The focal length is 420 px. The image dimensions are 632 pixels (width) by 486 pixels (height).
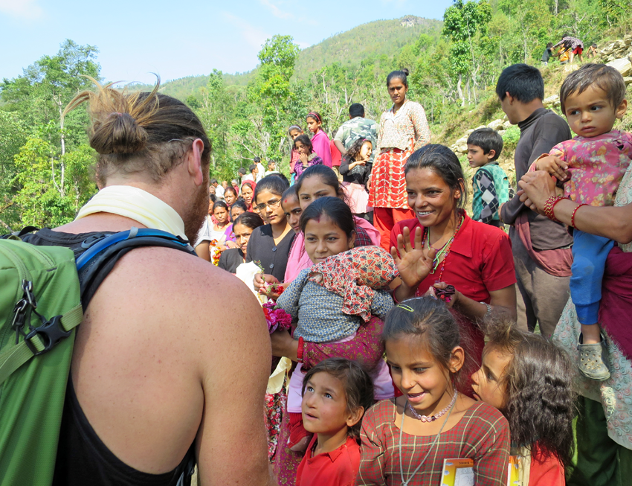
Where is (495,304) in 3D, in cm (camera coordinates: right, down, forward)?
(100, 34, 233)

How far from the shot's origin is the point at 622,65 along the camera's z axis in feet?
37.9

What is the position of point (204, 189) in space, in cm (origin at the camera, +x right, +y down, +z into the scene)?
(-41, -20, 156)

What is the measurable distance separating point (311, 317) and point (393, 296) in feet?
1.84

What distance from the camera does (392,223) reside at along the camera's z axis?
486 cm

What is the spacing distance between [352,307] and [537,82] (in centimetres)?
239

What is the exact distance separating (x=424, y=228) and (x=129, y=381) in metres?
2.03

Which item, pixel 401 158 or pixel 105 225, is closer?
pixel 105 225

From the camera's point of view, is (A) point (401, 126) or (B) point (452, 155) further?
(A) point (401, 126)

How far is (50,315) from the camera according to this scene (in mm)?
925

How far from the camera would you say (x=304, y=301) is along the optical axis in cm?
246

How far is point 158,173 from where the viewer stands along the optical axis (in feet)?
4.54

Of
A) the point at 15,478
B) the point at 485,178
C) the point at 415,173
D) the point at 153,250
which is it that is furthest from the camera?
the point at 485,178

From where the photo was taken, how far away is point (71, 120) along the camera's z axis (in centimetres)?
4134

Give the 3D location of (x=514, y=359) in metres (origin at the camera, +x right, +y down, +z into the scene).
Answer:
(0.97, 0.57, 2.05)

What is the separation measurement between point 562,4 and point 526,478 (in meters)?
66.2

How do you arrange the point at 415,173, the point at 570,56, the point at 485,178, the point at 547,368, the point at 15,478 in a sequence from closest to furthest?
the point at 15,478
the point at 547,368
the point at 415,173
the point at 485,178
the point at 570,56

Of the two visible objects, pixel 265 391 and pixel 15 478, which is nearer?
pixel 15 478

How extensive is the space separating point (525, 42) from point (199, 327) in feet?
141

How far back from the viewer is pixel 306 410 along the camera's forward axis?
2.29m

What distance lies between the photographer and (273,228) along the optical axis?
414 cm

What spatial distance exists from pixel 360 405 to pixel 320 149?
5.97 metres

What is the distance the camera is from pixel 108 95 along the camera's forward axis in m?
1.42
